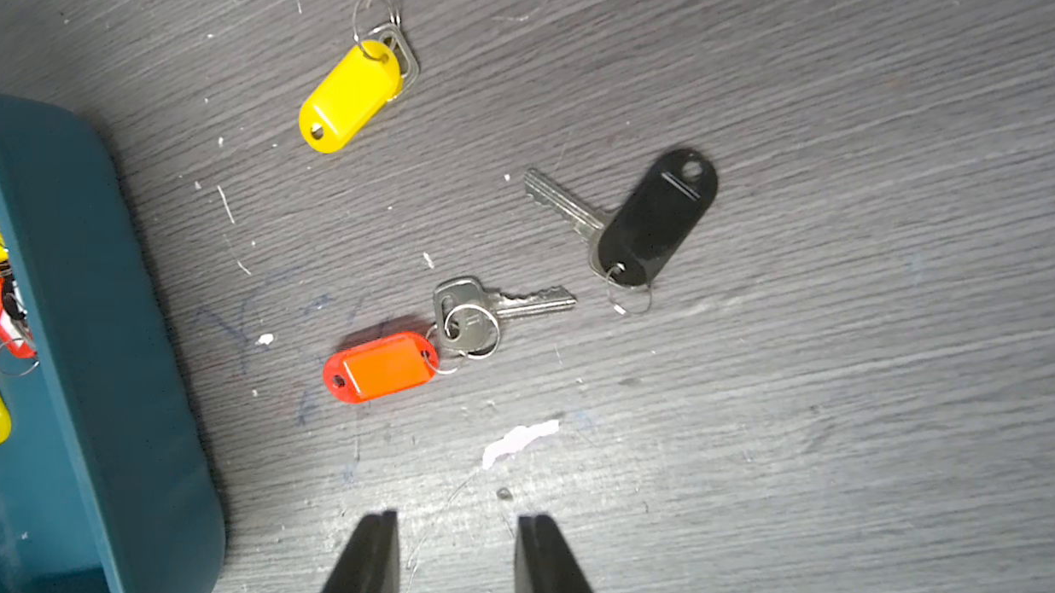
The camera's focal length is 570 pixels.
Prompt: If the picture were mirrored horizontally, on which side of the yellow-tag key at (374,72) would the black-tagged key at (676,190) show up, left or right?
Response: Left

Prompt: If a person has spotted the black-tagged key at (676,190), is looking leftward in the picture the right advice for finding the yellow-tag key at (374,72)?
Response: Yes

Prompt: If you cropped rows off the bottom of the photo one at a time, which of the yellow-tag key at (374,72) or the black-tagged key at (676,190) would disappear first?
Response: The black-tagged key

